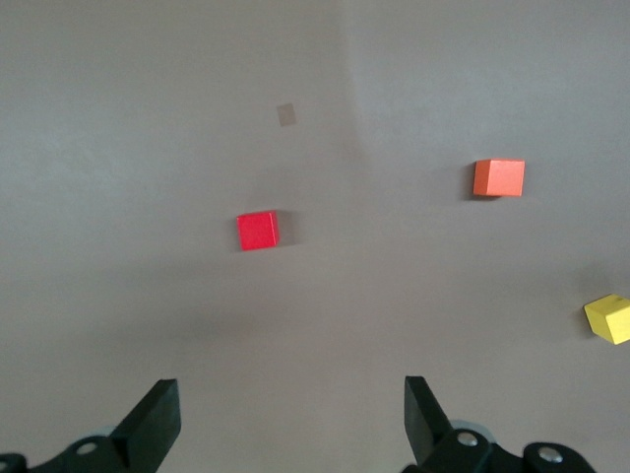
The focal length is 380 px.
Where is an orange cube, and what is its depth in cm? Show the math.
Pixel: (499, 177)
Opposite edges: (499, 159), (499, 196)
Apparent size = 196 - 159 = 37 px
Real size ≈ 5.0 cm
Depth = focal length * real size / apparent size = 380 * 5.0 / 37 = 51.4 cm
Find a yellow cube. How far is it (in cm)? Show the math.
Pixel: (609, 317)
Opposite edges: (606, 296), (606, 340)
Apparent size = 340 - 296 = 44 px
Real size ≈ 6.7 cm
Depth = focal length * real size / apparent size = 380 * 6.7 / 44 = 57.9 cm
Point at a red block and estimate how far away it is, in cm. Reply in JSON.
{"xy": [258, 232], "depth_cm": 53.5}
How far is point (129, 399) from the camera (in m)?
0.617
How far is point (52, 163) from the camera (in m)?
0.558
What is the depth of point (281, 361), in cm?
60.7
